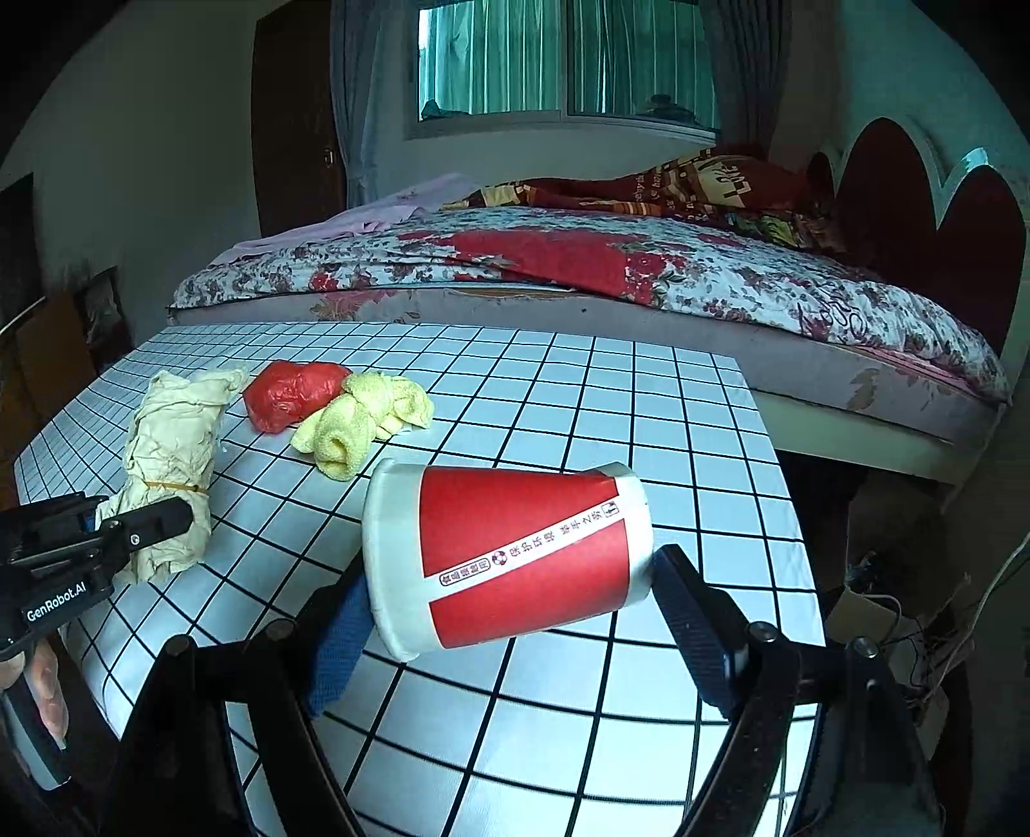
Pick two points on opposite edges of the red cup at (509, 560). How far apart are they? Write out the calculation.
Real span ≈ 4.9 cm
Edge pixels: (496, 469), (521, 634)
Span in pixels = √((521 - 496)² + (634 - 469)²) = 167 px
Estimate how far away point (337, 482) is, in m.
0.259
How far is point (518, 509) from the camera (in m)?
0.106
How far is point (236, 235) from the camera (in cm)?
192.8
